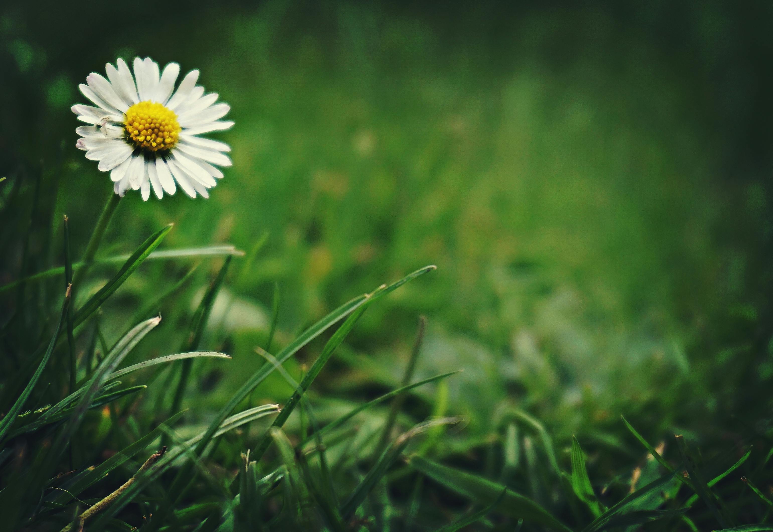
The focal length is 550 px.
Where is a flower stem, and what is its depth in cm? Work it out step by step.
Pixel: (96, 238)
Edge pixels: (76, 286), (116, 194)
Apparent span = sqrt((116 - 76)**2 + (286 - 194)**2) = 100 px
Real span ~ 1.5 cm
Distance = focal length * real span / apparent span = 550 * 1.5 / 100 = 8.2 cm
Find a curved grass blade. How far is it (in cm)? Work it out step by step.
Pixel: (328, 354)
Edge pixels: (254, 454), (429, 266)
Apparent span = sqrt((429 - 254)**2 + (454 - 266)**2) = 257 px
Real span ~ 3.8 cm
Distance = focal length * real span / apparent span = 550 * 3.8 / 257 = 8.1 cm
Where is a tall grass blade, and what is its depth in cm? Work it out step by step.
Pixel: (198, 331)
Edge pixels: (171, 410), (226, 257)
Apparent span = sqrt((226 - 171)**2 + (410 - 257)**2) = 163 px
Real span ~ 2.7 cm
Distance = focal length * real span / apparent span = 550 * 2.7 / 163 = 9.1 cm
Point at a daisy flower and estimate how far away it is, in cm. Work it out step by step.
Pixel: (152, 130)
Edge pixels: (81, 90), (230, 165)
Apparent span = sqrt((230 - 81)**2 + (165 - 90)**2) = 167 px
Real span ~ 2.4 cm
Distance = focal length * real span / apparent span = 550 * 2.4 / 167 = 7.9 cm
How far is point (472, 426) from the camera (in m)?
0.121
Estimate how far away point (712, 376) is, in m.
0.127
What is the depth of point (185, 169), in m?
0.080
